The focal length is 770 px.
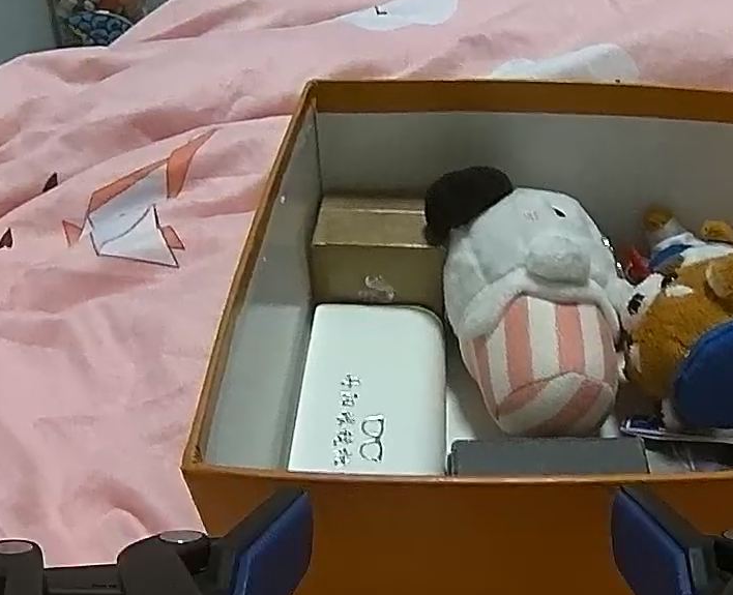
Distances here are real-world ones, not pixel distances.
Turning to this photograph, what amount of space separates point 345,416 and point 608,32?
35.5 cm

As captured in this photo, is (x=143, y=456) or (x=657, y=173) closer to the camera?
(x=143, y=456)

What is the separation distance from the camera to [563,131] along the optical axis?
1.096 feet

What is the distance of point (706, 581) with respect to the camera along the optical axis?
90mm

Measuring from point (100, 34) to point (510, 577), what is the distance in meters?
2.032

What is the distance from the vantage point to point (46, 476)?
0.295 meters

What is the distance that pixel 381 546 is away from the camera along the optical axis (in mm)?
181

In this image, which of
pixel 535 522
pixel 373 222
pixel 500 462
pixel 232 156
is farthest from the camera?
pixel 232 156

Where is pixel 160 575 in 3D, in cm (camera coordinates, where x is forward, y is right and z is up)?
(9.0, -2.6, -3.4)

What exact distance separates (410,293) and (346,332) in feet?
0.112

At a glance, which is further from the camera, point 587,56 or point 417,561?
point 587,56

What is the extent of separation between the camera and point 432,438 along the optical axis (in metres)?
0.290

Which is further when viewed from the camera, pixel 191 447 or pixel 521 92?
pixel 521 92

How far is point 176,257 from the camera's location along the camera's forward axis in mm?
391

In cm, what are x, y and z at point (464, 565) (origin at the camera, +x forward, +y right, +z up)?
(18.4, 2.3, -6.7)

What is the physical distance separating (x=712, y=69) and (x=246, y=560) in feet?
1.594

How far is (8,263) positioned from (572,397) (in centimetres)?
33.3

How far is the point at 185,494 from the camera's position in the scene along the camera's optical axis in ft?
0.889

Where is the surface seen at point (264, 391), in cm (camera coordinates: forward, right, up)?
(25.4, -3.4, -3.1)

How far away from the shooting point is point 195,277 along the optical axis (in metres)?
0.372

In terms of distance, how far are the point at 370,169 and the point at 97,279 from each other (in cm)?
15.3

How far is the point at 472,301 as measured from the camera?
0.307 m

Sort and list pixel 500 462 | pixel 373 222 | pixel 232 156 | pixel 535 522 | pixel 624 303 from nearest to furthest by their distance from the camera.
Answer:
pixel 535 522 → pixel 500 462 → pixel 624 303 → pixel 373 222 → pixel 232 156
